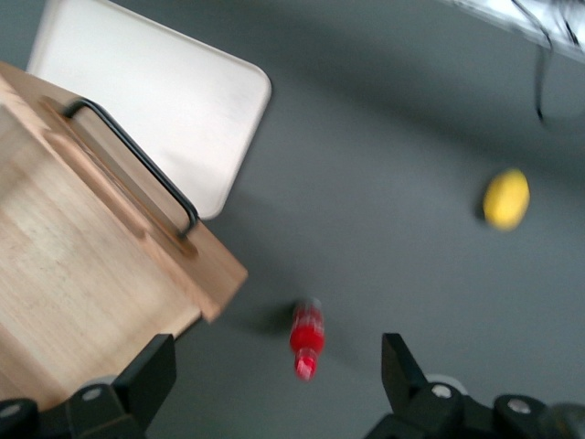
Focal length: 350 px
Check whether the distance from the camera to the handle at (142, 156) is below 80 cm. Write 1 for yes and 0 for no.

1

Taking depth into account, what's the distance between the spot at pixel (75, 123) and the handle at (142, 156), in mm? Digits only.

68

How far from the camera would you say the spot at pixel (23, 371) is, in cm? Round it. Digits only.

43

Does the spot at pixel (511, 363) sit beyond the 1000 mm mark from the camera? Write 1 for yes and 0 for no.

0

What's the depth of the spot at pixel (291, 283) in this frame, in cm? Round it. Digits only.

63

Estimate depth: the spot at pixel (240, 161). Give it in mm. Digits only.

603

